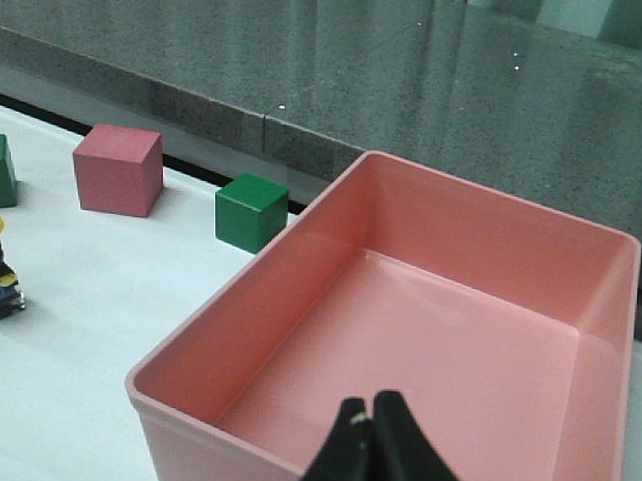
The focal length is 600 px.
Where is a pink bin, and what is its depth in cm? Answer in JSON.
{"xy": [226, 475], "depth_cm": 29.9}
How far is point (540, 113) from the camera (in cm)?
69.8
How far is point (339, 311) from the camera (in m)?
0.503
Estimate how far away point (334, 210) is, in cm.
47.9
